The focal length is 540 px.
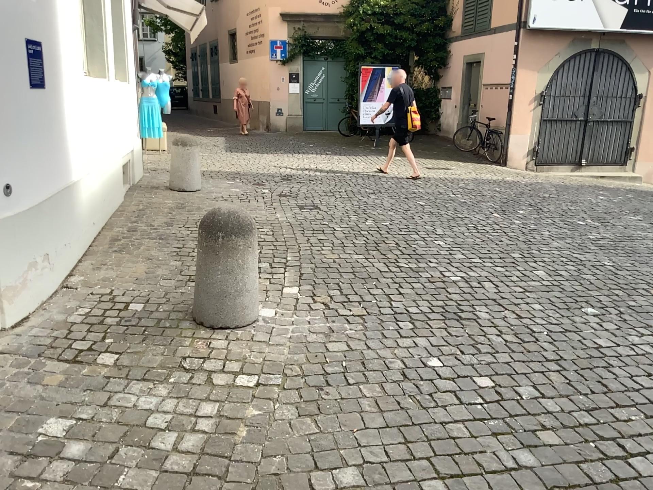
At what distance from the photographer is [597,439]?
2.35 m

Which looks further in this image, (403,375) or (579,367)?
(579,367)

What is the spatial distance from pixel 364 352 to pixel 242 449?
3.31ft

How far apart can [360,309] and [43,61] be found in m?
2.52

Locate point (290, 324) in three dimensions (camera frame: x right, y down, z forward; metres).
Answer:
(-0.18, 0.47, 3.24)

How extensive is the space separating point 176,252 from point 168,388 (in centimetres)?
207

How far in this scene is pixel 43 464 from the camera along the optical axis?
199 centimetres

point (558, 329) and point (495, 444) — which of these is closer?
point (495, 444)

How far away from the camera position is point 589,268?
480 cm

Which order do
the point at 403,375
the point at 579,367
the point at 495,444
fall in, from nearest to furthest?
the point at 495,444 < the point at 403,375 < the point at 579,367

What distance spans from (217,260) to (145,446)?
1165 mm

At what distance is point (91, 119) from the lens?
4.66m

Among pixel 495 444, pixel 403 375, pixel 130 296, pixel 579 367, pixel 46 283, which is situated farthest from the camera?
pixel 130 296

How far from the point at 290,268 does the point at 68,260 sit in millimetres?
1582

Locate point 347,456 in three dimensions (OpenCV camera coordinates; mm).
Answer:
(101, 825, 2119)

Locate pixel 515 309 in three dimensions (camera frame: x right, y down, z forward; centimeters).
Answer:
(133, 44, 372)

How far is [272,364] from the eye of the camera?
2.76m

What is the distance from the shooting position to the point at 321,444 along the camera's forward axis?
7.17ft

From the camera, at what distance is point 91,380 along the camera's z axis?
2.53 m

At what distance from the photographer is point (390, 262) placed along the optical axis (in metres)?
4.51

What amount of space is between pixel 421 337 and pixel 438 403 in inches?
27.1

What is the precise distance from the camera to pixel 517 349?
3109 millimetres
